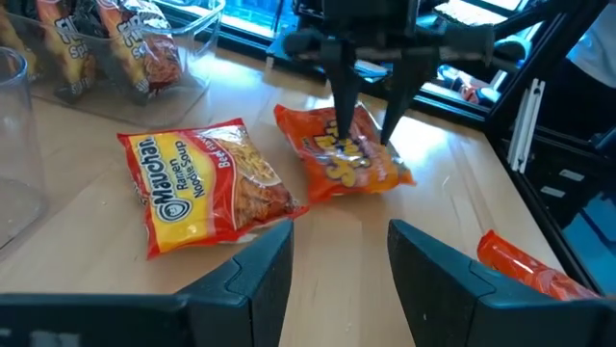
the orange packet located at [501, 255] left or right of hand	Right.
the red-and-yellow packet located at [213, 192] left or right of hand	Left.
forward gap from the gripper tips along the tool axis to the orange packet located at [501, 255]	8.3 centimeters.
Image vertical correction to aim the gripper at the orange packet located at [501, 255]	Down.
camera depth of the red-and-yellow packet located at [213, 192]	23.7 centimeters.
